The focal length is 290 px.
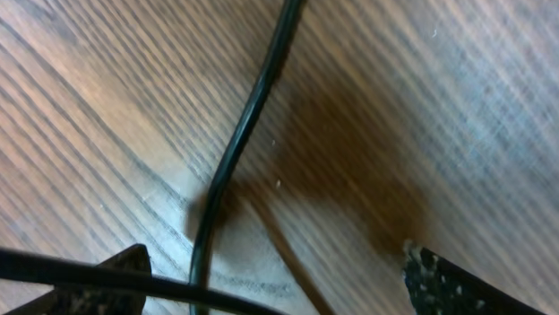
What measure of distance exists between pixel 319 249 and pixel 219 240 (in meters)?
0.04

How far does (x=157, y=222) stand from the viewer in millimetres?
110

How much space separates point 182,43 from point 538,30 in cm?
10.3

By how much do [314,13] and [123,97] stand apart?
0.234 ft

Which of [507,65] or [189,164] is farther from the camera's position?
[189,164]

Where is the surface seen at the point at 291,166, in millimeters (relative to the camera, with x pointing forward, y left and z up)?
(96, -4, -3)

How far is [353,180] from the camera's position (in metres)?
0.09

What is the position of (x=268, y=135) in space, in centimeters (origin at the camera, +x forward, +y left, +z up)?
(9.6, 0.4, 0.7)

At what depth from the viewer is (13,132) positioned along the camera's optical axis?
0.11 meters

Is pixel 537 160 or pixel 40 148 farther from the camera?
pixel 40 148

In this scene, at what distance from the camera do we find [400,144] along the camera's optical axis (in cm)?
8.9

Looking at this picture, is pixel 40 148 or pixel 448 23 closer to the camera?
pixel 448 23

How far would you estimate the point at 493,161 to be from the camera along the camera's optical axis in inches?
3.35

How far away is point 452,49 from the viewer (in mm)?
81

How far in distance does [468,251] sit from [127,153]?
0.396ft

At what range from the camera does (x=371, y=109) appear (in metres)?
0.09

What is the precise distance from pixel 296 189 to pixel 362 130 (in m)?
0.03

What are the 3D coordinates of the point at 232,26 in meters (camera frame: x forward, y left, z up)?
(0.091, 0.015, 0.041)

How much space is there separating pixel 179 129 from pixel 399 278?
91mm

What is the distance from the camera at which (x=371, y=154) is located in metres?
0.09

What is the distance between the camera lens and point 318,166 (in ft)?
0.31
